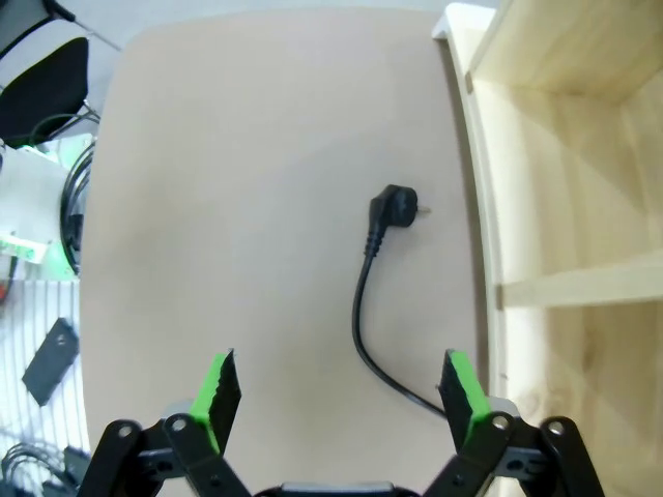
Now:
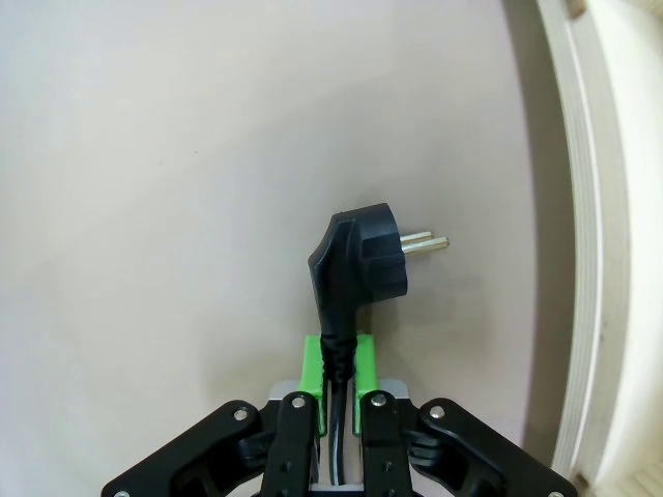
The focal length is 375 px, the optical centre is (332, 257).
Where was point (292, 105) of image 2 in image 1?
[350, 137]
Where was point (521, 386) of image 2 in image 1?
[467, 273]
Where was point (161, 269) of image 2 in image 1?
[282, 208]
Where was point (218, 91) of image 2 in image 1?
[314, 128]
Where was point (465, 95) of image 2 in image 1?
[428, 135]
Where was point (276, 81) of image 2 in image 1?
[342, 126]
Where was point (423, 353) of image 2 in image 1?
[413, 250]
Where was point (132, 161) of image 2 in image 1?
[268, 156]
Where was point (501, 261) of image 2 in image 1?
[448, 208]
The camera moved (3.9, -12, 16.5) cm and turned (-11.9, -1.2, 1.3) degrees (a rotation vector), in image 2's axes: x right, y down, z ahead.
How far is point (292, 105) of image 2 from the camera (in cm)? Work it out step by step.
In image 1: (350, 137)
Lens distortion: too large to triangulate
Depth: about 15.6 cm
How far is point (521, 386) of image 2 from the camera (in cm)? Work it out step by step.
In image 1: (467, 273)
Lens distortion: too large to triangulate
Depth: about 16.1 cm
